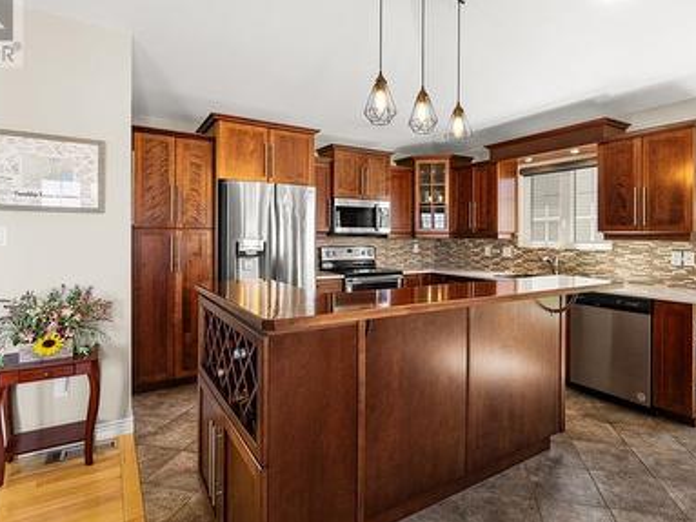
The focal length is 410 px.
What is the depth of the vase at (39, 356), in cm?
220.1
